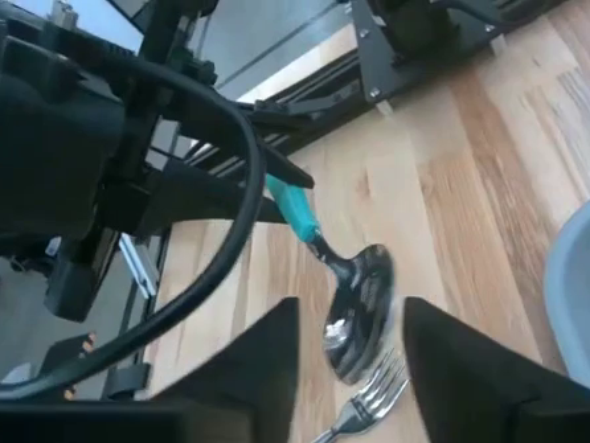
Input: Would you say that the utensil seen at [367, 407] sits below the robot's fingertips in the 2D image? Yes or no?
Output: Yes.
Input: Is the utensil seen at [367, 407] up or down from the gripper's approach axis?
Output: Down.
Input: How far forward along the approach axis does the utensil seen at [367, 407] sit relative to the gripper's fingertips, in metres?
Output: 0.119 metres.
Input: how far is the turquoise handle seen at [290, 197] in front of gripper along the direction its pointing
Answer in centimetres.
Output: 10.2 centimetres.
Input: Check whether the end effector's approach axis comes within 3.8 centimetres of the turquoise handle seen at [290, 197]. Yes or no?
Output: Yes.
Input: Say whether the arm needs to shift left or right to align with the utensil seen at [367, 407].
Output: Right.
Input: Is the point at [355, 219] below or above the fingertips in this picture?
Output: Above.
